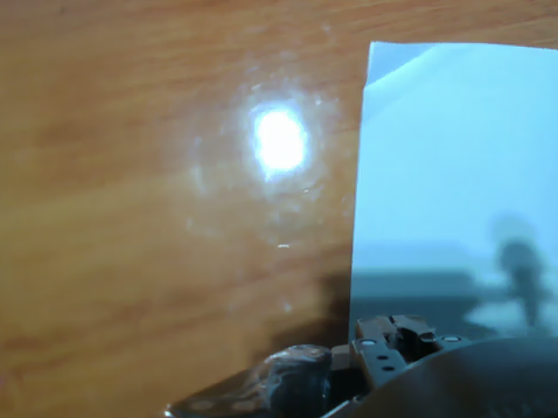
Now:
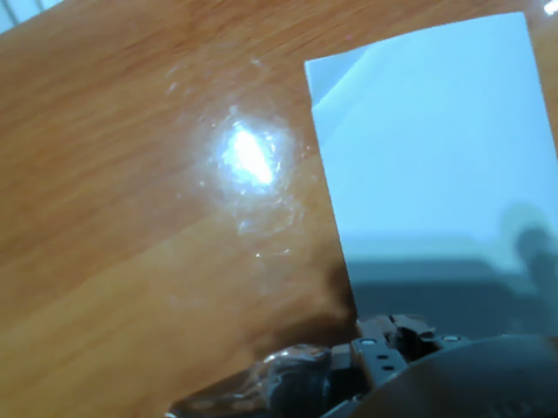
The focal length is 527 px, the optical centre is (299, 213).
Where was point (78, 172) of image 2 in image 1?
[139, 82]
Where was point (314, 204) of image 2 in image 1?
[340, 174]
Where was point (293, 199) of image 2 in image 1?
[322, 164]
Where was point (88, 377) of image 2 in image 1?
[95, 266]
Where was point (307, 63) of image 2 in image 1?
[373, 44]
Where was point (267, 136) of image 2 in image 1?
[317, 100]
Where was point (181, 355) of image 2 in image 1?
[182, 272]
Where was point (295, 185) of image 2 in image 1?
[329, 151]
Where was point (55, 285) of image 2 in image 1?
[90, 176]
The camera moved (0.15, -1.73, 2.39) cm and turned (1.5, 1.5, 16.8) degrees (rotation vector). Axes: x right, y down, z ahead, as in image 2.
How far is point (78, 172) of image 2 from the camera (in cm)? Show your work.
In image 1: (139, 82)
Lens distortion: small
Without the rotation = (139, 82) rotated by (-1.5, -1.5, -16.8) degrees = (96, 149)
Disparity in y = 149 − 172 = -23 px
Pixels from centre = 149 − 213 = -64 px
Depth = (focal length × move down − pixels from centre × move ahead) / disparity = (527 × (-1.73) − (-64) × 2.39) / (-23) = (-911.71 − (-152.96)) / (-23) = -758.75 / (-23) = 33.0 cm
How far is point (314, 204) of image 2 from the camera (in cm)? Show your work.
In image 1: (340, 174)
Lens distortion: small
Without the rotation = (340, 174) rotated by (-1.5, -1.5, -16.8) degrees = (315, 180)
Disparity in y = 180 − 204 = -24 px
Pixels from centre = 180 − 213 = -33 px
Depth = (focal length × move down − pixels from centre × move ahead) / disparity = (527 × (-1.73) − (-33) × 2.39) / (-24) = (-911.71 − (-78.87)) / (-24) = -832.84 / (-24) = 34.7 cm
